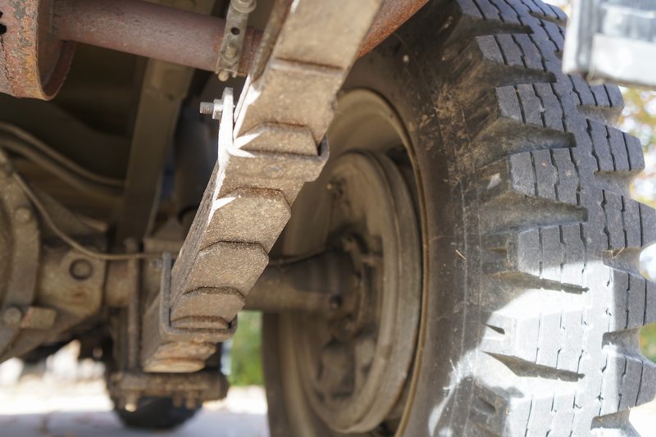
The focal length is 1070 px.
Figure out the length of the wheel rim at (384, 282).
[1] 0.3 metres [2] 0.8 metres [3] 0.5 metres [4] 1.4 metres
3
What depth does the camera see the wheel rim at (384, 282) at?
[1] 1.4 metres [2] 3.0 metres [3] 13.3 metres [4] 6.3 metres
1
